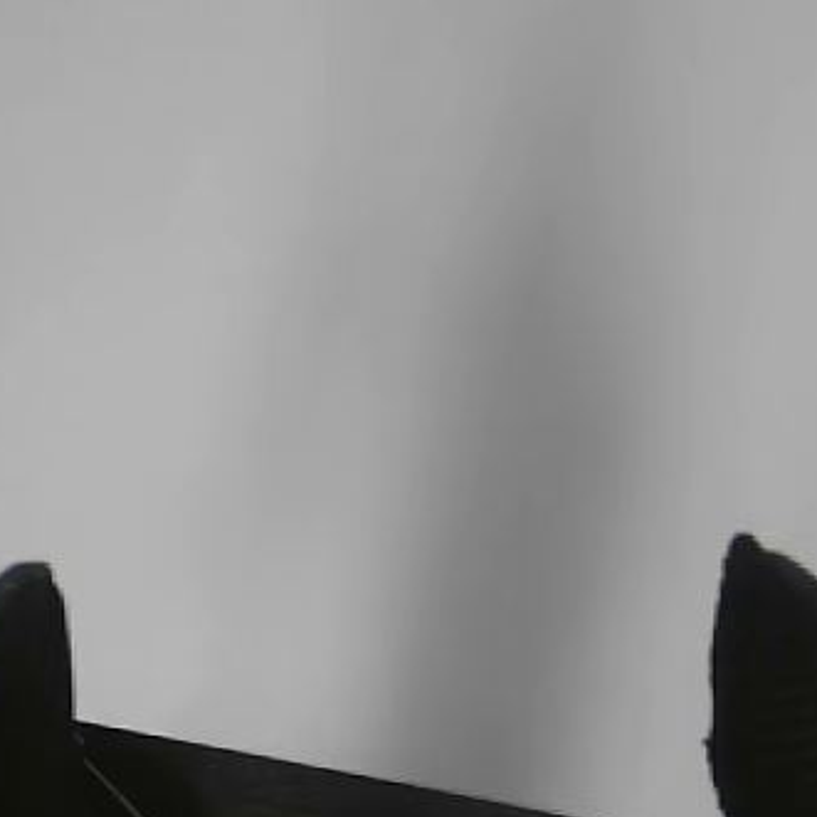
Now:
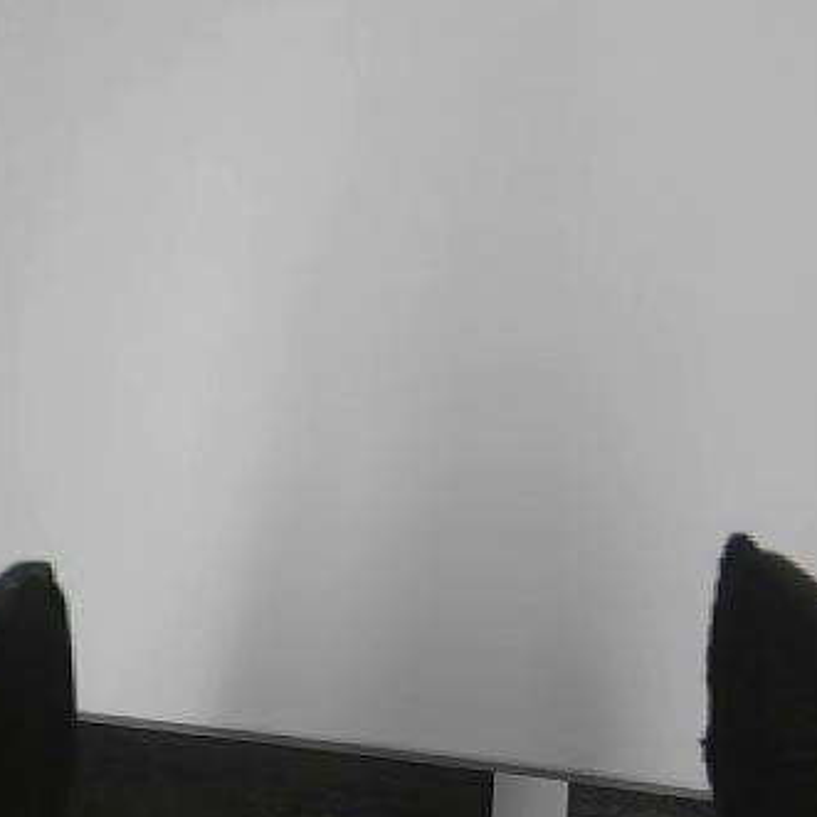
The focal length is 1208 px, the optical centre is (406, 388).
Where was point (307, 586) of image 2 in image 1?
[289, 617]
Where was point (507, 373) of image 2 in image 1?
[500, 418]
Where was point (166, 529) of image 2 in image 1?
[163, 553]
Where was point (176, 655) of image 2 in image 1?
[166, 673]
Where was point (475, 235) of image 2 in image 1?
[487, 265]
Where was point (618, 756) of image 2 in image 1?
[552, 795]
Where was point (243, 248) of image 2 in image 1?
[254, 264]
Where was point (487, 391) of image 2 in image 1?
[479, 435]
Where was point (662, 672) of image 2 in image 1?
[605, 723]
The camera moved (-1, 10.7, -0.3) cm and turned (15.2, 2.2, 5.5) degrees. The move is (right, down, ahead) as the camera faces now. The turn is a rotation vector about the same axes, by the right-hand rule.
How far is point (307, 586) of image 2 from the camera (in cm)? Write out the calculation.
In image 1: (289, 617)
Lens distortion: small
With the camera's turn undone = (289, 617) rotated by (-15.2, -2.2, -5.5) degrees = (270, 991)
Parallax in y = 991 − 586 = 405 px
Pixels from centre = 991 − 388 = 603 px
Depth = (focal length × move down − pixels from centre × move ahead) / parallax = (1208 × 10.7 − 603 × (-0.3)) / 405 = (12925.6 − (-180.9)) / 405 = 13106.5 / 405 = 32.4 cm
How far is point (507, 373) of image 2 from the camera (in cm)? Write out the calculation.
In image 1: (500, 418)
Lens distortion: small
With the camera's turn undone = (500, 418) rotated by (-15.2, -2.2, -5.5) degrees = (475, 740)
Parallax in y = 740 − 373 = 367 px
Pixels from centre = 740 − 388 = 352 px
Depth = (focal length × move down − pixels from centre × move ahead) / parallax = (1208 × 10.7 − 352 × (-0.3)) / 367 = (12925.6 − (-105.6)) / 367 = 13031.2 / 367 = 35.5 cm
